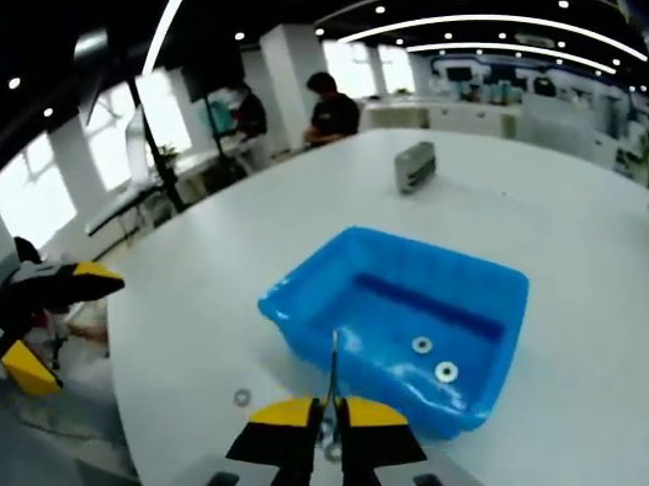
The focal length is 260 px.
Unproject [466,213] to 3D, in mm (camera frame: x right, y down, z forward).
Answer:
(204, -47, 337)

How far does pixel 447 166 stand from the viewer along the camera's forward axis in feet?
1.699

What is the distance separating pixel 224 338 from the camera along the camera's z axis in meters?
0.230

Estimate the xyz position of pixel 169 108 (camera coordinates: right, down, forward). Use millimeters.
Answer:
(-2377, -2151, 3137)

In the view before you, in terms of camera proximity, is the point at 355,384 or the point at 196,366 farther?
the point at 196,366

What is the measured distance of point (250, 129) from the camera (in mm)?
2158

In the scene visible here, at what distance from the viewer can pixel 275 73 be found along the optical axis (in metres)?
3.283

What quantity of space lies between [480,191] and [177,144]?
4.215m

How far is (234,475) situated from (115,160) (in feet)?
13.721

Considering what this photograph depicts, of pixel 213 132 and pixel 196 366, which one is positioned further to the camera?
pixel 213 132

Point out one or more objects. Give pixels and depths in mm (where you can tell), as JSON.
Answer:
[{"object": "white bench", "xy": [212, 276], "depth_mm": 334}, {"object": "tweezers", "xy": [333, 378]}, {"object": "blue container", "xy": [485, 325], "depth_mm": 173}]

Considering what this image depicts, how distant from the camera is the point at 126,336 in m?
0.259

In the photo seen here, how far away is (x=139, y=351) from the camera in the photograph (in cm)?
23.2

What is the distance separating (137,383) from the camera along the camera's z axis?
0.630ft

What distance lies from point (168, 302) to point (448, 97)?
553.4 cm

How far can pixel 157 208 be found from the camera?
1780 millimetres

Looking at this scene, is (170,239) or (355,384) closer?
(355,384)

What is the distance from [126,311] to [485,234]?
0.524 meters
